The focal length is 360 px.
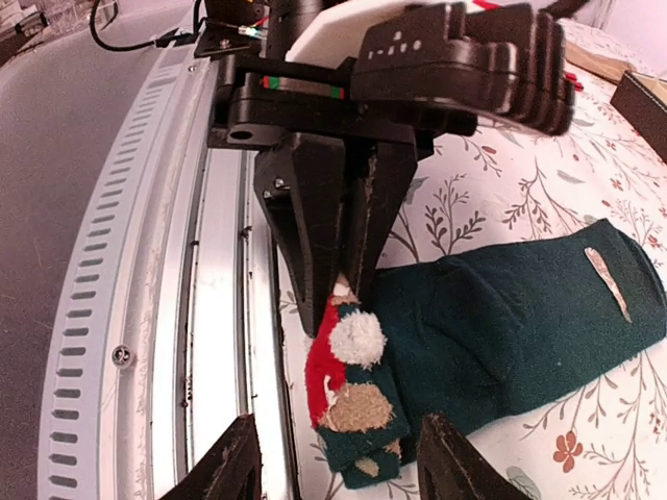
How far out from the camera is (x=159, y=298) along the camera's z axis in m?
0.164

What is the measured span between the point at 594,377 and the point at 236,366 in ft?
0.562

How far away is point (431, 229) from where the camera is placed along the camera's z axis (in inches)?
7.58

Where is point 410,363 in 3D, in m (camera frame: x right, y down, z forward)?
(0.030, 0.047, 0.137)

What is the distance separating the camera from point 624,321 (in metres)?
0.149

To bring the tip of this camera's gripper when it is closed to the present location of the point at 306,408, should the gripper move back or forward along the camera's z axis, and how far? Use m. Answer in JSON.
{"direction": "forward", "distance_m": 0.045}

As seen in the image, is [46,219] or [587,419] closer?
[587,419]

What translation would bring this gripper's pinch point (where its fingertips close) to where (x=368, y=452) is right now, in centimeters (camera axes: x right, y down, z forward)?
(0.9, 1.3, 0.8)

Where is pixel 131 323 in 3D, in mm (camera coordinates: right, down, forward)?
(-101, 38, 155)

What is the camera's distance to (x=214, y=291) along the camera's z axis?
6.66 inches

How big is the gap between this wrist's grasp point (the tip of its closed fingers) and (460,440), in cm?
3.6

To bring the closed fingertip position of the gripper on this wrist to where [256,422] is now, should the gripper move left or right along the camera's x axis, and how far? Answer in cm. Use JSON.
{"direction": "left", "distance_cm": 3.4}

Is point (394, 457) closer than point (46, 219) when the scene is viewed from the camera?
Yes

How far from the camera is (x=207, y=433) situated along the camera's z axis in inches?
5.08

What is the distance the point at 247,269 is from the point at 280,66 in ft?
0.335

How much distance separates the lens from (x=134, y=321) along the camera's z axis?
155 millimetres

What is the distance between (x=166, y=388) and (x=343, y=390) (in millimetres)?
85

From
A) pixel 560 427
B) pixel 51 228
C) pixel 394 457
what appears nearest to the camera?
pixel 394 457

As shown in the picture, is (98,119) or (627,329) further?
(98,119)

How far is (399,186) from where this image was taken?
133mm

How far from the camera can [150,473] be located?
0.378ft

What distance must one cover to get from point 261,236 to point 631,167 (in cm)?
31.9

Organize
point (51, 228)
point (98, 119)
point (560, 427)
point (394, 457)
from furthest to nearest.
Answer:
point (98, 119)
point (51, 228)
point (560, 427)
point (394, 457)

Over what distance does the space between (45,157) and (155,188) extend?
0.484 ft

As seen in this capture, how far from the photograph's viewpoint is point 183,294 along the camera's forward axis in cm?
16.7

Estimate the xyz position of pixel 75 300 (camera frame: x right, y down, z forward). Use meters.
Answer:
(-0.144, 0.029, 0.160)

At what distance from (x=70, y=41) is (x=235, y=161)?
21.50 inches
